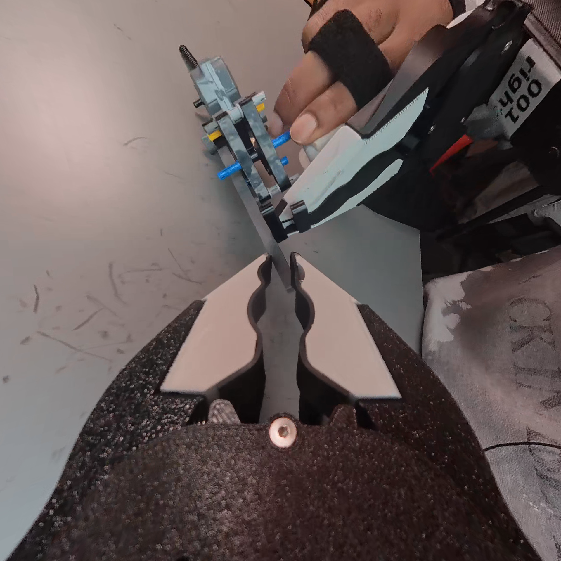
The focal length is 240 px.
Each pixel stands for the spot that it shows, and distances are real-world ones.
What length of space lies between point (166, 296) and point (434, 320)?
0.860 ft

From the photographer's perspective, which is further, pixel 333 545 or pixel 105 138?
pixel 105 138

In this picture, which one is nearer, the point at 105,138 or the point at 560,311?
the point at 105,138

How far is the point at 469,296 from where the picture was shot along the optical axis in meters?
0.256

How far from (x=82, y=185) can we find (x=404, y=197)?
0.323 metres

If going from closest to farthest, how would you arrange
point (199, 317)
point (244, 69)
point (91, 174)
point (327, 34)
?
point (199, 317) → point (327, 34) → point (91, 174) → point (244, 69)

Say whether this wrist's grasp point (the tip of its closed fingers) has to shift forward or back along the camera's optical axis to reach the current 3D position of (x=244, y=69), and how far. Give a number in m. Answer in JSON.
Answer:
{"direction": "forward", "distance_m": 0.115}

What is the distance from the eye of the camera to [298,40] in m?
0.354

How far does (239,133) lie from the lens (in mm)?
145

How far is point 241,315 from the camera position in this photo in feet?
0.293

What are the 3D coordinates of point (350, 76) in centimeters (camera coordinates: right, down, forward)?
(3.5, -10.2, 11.8)

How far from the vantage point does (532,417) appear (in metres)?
0.171

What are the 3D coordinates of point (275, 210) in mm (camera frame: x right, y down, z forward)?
(-3, -43, 146)

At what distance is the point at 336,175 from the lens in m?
0.131

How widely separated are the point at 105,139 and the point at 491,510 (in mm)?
246

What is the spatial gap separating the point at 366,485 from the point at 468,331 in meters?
0.253

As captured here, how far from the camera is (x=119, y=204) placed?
154mm

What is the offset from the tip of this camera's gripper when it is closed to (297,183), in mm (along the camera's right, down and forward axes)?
(10, -42, -16)

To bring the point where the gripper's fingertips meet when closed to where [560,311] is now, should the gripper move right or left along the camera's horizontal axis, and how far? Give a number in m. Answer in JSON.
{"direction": "right", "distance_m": 0.228}

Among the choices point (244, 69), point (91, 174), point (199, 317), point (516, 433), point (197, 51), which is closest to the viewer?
point (199, 317)

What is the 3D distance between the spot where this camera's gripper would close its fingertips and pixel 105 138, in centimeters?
14.9

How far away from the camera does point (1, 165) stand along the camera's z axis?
0.131 m

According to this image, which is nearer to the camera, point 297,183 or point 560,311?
point 297,183

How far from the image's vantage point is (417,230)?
0.330 meters

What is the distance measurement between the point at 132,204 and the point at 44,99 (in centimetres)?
8.7

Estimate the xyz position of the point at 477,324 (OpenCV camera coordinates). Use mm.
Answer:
(194, 43, 232)

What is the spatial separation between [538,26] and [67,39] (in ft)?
0.989
